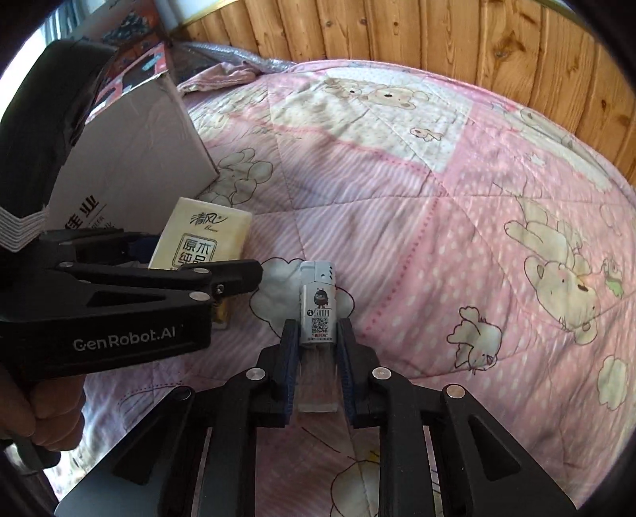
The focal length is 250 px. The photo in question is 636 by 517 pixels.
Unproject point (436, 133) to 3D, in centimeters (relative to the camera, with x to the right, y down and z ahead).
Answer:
(12.5, -13.4, 20.3)

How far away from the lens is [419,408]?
64 mm

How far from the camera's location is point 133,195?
153mm

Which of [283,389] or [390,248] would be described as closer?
[283,389]

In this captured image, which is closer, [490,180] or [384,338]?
[384,338]

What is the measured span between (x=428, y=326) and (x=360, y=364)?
0.053 meters

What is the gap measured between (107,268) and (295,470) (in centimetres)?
12.4

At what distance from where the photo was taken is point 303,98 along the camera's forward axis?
11.33 inches

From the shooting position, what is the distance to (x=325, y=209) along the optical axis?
0.170 metres

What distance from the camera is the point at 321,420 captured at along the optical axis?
0.102 m

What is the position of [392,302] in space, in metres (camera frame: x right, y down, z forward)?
(0.043, 0.021, 0.128)

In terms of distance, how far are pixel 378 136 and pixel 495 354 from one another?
8.20 inches

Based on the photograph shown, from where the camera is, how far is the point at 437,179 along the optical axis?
0.169m

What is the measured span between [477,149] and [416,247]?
0.486 feet

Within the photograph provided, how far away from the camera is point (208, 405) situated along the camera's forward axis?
6.6cm

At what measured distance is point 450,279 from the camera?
0.127 metres

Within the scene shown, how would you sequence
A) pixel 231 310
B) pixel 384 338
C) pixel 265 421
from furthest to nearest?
pixel 231 310
pixel 384 338
pixel 265 421

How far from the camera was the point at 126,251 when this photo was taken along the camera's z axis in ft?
0.400

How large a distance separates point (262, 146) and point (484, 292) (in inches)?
9.35

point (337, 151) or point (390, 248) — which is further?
point (337, 151)

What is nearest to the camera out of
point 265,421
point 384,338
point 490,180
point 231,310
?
point 265,421

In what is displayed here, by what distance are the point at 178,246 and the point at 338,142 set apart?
16.9 cm

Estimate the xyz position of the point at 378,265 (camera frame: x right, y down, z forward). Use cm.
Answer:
(3.7, 0.1, 14.0)
